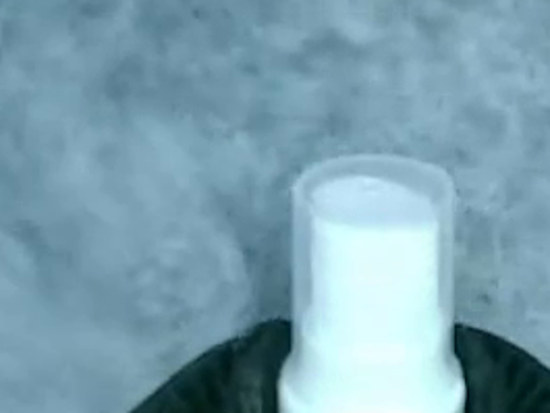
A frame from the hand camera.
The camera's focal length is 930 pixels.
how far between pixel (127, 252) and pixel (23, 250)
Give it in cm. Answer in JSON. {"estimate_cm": 1.4}
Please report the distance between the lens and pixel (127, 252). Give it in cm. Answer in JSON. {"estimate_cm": 13.1}
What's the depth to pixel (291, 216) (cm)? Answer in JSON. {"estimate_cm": 12.4}
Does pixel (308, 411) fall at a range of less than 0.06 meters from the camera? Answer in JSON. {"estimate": false}
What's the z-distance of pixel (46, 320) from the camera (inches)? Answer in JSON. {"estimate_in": 5.5}
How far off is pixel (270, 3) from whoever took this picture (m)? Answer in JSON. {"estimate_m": 0.111}
